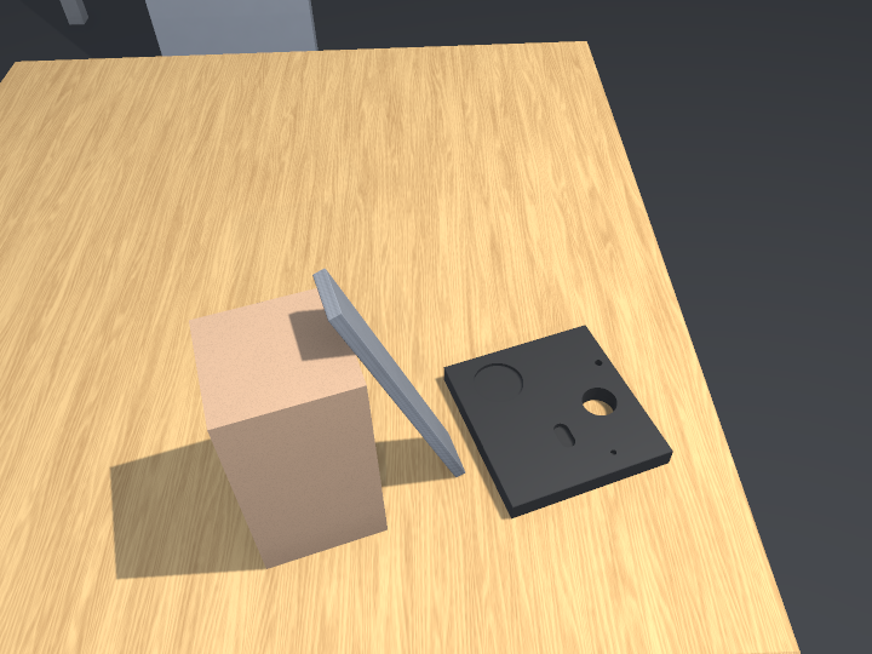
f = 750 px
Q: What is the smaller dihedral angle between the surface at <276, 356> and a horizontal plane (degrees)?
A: about 0°
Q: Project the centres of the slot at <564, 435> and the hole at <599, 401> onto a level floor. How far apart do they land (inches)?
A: about 2.0 in
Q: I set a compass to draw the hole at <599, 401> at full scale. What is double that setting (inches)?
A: about 1.3 in
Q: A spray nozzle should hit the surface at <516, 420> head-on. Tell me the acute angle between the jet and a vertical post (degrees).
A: about 0°
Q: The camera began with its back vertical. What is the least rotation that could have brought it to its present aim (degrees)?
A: about 47°
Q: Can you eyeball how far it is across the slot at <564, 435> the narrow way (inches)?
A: about 0.5 in
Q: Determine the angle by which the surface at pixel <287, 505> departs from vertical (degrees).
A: about 0°
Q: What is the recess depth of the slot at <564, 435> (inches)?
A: about 0.2 in
